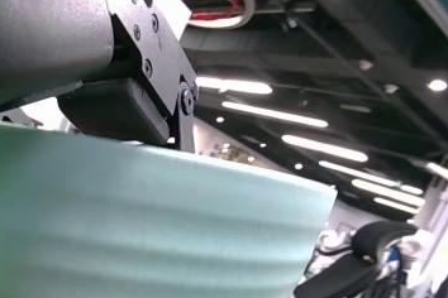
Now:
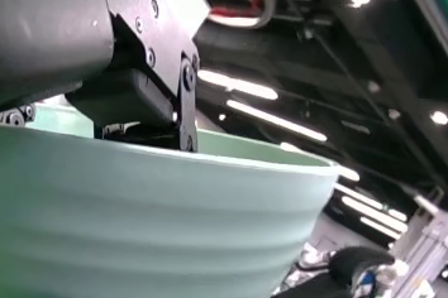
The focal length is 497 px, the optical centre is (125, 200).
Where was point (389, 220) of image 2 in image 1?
[403, 196]
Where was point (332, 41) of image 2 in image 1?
[316, 26]
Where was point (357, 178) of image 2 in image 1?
[364, 159]
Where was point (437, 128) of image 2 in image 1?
[436, 95]
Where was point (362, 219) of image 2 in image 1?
[376, 199]
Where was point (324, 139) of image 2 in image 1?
[325, 125]
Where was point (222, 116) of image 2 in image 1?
[219, 119]
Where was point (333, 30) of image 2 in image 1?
[316, 16]
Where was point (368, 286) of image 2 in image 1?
[395, 262]
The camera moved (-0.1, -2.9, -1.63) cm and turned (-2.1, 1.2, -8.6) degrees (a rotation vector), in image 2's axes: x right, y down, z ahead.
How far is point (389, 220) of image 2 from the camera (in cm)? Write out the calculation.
Same point in image 1: (403, 196)
Lens distortion: small
Without the rotation = (403, 196) rotated by (2.1, -1.2, 8.6) degrees = (388, 218)
Disparity in y = 218 − 220 = -2 px, too small to triangulate
Estimated depth ≈ 585.0 cm
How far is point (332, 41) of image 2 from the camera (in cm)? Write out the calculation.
Same point in image 1: (316, 26)
Lens distortion: small
Without the rotation = (316, 26) rotated by (2.1, -1.2, 8.6) degrees = (332, 37)
Disparity in y = 37 − 41 = -4 px, too small to triangulate
Estimated depth ≈ 481.5 cm
